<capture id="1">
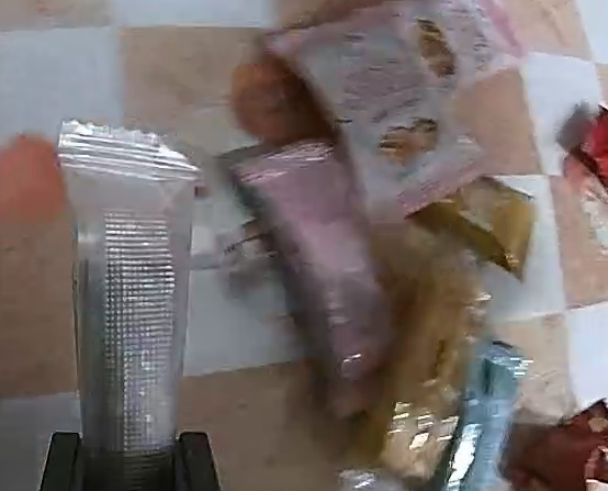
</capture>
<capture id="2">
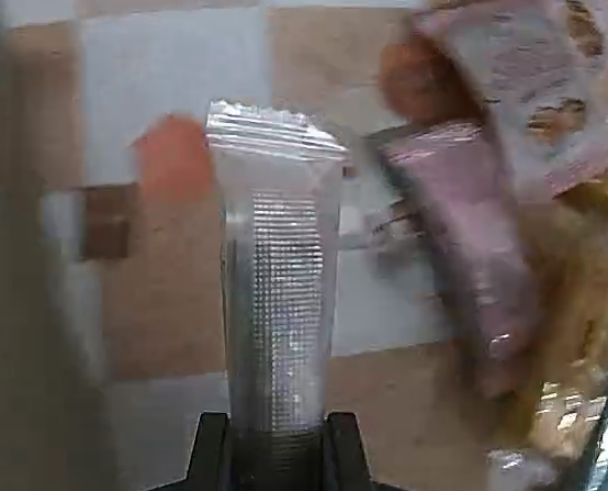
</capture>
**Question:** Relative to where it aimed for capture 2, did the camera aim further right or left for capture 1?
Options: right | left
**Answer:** right

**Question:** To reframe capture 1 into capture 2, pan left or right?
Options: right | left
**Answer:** left

